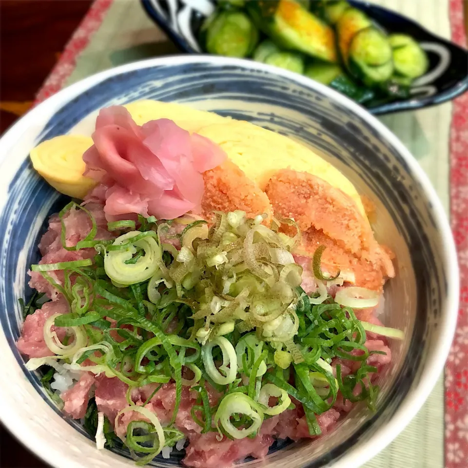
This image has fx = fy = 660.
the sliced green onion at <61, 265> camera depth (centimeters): 21.8
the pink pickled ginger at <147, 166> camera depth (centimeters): 22.0
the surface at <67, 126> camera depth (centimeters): 25.0
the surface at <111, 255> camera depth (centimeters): 21.4
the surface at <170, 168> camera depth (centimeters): 22.1
